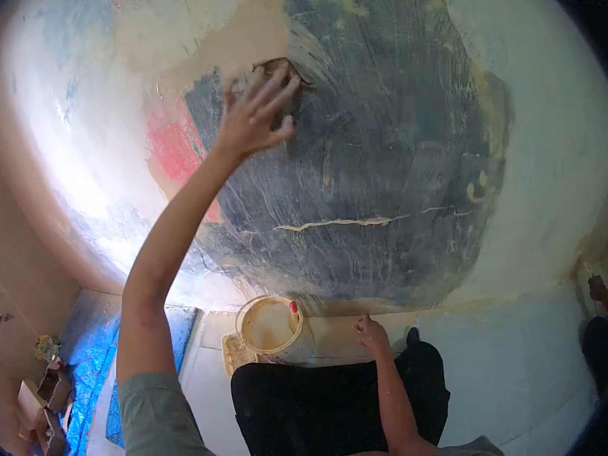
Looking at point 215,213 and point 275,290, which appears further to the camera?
point 275,290

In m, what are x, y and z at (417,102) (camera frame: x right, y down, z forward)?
(0.187, -0.201, 0.306)

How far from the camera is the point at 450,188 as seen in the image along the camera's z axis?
397 millimetres

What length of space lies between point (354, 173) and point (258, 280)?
434mm

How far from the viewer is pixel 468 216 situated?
0.429 m

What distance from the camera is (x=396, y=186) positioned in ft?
1.372

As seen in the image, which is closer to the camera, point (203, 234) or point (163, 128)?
point (163, 128)

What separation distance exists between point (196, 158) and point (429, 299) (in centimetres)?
74.7

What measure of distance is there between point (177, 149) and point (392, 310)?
759 mm

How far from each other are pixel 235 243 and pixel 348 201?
30.7cm

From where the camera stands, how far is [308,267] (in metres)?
0.608

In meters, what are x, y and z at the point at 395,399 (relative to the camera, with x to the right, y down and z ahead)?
(0.198, 0.346, 0.357)

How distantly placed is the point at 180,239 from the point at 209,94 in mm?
254

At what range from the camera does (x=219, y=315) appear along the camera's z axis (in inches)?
34.46

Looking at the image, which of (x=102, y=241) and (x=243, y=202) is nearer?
(x=243, y=202)

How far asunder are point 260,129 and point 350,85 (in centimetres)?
15.7

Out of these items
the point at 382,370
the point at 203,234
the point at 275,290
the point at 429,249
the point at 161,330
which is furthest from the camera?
the point at 275,290

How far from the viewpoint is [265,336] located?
2.364 ft

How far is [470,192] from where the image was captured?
390 mm

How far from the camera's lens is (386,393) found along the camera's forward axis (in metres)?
0.376

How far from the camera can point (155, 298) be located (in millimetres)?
218

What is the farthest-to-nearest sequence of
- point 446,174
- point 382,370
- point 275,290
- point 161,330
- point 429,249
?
1. point 275,290
2. point 429,249
3. point 382,370
4. point 446,174
5. point 161,330

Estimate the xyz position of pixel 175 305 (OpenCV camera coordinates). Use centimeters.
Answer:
(-58.4, 35.8, 91.1)
